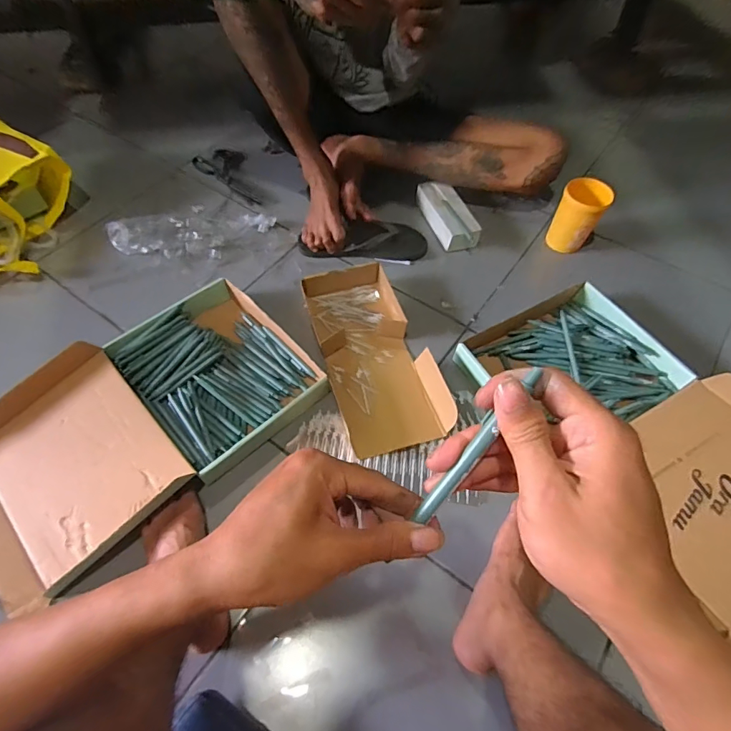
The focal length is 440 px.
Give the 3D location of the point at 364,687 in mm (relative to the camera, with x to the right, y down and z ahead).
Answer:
(-3, 417, 554)

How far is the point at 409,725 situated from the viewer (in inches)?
20.85

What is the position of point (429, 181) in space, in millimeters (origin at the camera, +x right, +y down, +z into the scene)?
(139, -411, 1035)

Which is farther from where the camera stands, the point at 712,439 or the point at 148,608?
the point at 712,439

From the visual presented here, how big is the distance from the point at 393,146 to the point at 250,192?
34.1cm

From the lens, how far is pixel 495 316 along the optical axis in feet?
2.852

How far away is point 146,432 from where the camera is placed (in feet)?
2.195

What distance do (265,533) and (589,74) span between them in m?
1.760

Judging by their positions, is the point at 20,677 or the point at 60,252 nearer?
the point at 20,677

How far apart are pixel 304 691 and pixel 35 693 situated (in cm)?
43.5

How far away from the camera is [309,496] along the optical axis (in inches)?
9.44

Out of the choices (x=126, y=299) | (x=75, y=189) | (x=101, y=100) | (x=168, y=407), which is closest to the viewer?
(x=168, y=407)

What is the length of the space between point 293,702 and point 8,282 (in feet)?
3.048

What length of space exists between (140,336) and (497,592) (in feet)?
2.243

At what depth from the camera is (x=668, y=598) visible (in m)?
0.202

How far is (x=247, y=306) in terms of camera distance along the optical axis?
2.713 ft

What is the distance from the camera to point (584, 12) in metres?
1.391

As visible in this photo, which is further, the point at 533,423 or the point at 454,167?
the point at 454,167

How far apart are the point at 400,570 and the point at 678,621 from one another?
1.520 ft

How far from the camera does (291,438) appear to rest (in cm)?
72.1

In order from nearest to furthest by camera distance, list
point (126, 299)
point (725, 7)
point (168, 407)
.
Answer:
point (168, 407) < point (126, 299) < point (725, 7)

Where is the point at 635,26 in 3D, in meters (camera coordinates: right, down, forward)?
(0.763, -0.961, 1.375)

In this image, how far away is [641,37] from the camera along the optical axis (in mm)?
1430
